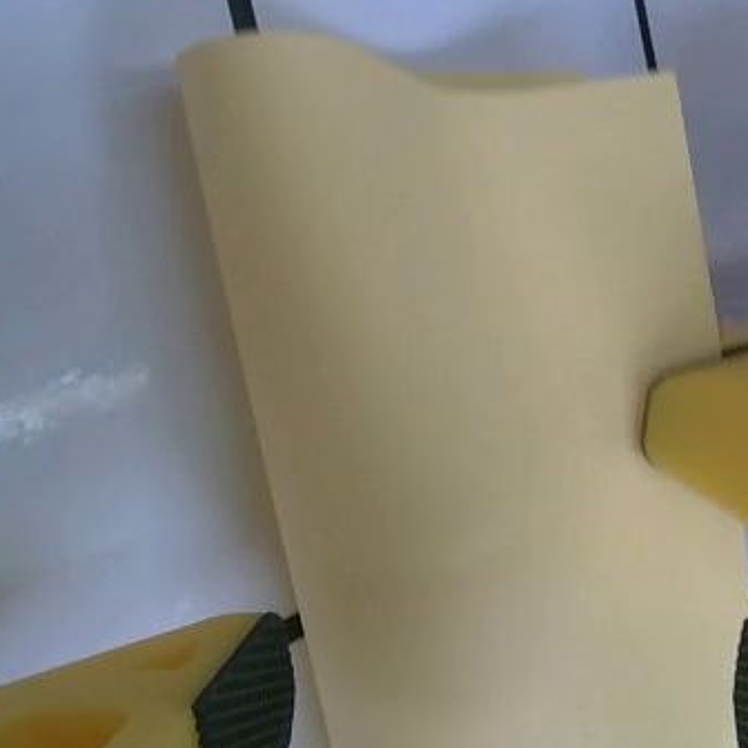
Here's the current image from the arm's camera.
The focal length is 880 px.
Q1. In this wrist-cam shot, should you move up or down to point straight at the paper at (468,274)?
A1. Up.

Q2. In this wrist-cam shot, should you move up or down to point straight at the white scuff?
A2. Up.

Q3. Would the hand remain short of the white scuff following a 0.05 metres forward move along its axis? Return a boolean.
A3. False

Q4. Tell me the sideways distance I'd have to cover to line up with the white scuff. Answer in meters. Roughly is fine.
A4. Left 0.05 metres.

